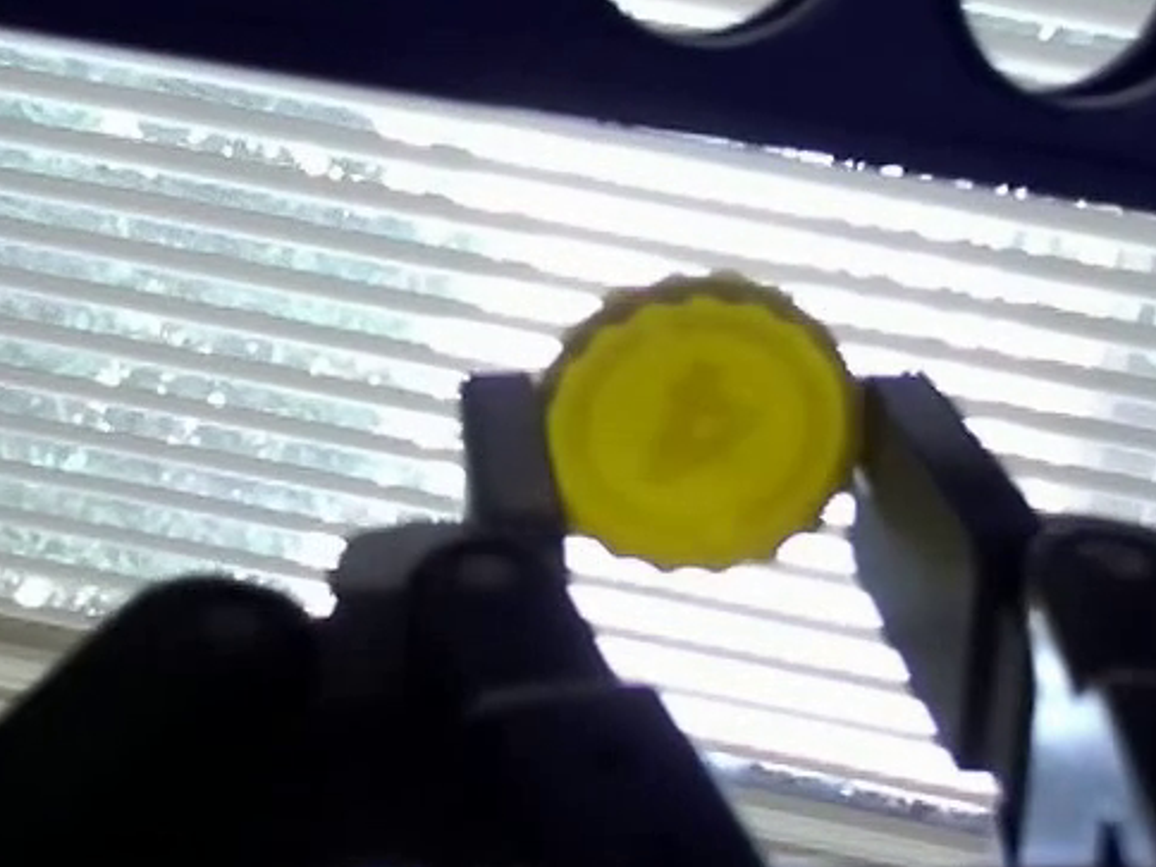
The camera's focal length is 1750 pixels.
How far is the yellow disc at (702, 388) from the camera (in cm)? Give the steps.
Real span ≈ 2.7 cm
Endpoints: (702, 278), (702, 567)
Apparent span = 567 - 278 = 289 px
Depth = focal length · real span / apparent span = 1750 · 2.7 / 289 = 16.3 cm
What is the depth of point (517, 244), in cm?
73.7
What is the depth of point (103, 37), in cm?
15.9
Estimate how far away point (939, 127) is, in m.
0.16
